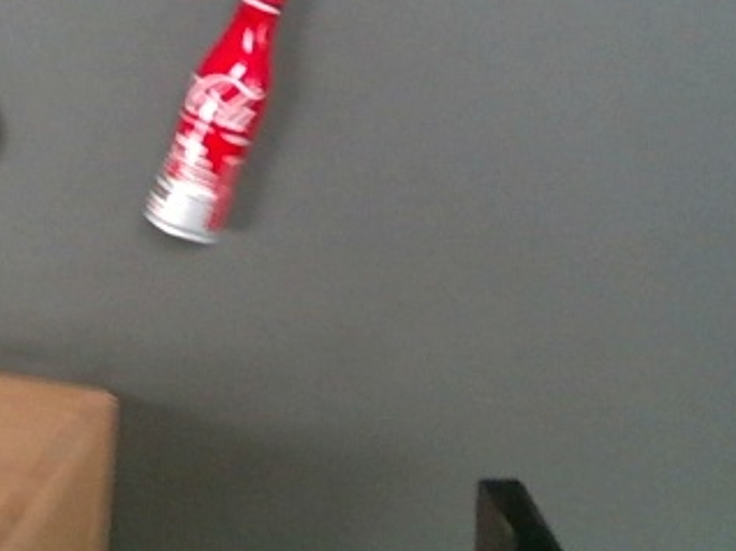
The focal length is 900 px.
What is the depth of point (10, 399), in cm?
62.2
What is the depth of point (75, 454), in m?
0.553
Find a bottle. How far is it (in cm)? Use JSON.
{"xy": [190, 195], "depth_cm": 60.8}
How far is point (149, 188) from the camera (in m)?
0.633
